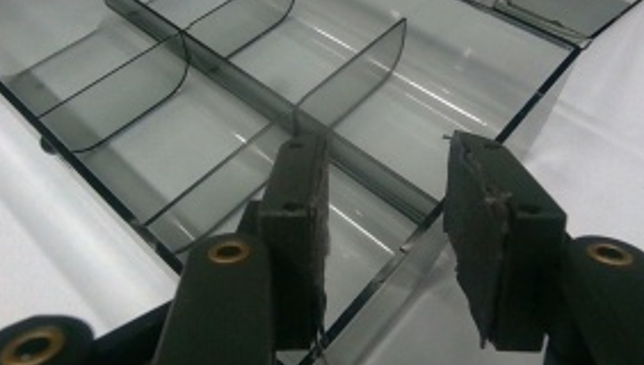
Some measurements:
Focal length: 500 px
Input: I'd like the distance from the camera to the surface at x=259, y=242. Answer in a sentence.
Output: The surface at x=259, y=242 is at a depth of 2.9 in.
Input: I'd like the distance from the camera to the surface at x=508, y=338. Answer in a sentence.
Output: The surface at x=508, y=338 is at a depth of 3.0 in.
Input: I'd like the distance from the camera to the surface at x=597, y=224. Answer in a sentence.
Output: The surface at x=597, y=224 is at a depth of 6.2 in.
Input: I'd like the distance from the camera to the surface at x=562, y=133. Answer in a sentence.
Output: The surface at x=562, y=133 is at a depth of 7.0 in.
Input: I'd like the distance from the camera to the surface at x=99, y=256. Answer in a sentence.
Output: The surface at x=99, y=256 is at a depth of 6.3 in.
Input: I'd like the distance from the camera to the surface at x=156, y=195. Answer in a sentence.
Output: The surface at x=156, y=195 is at a depth of 6.6 in.
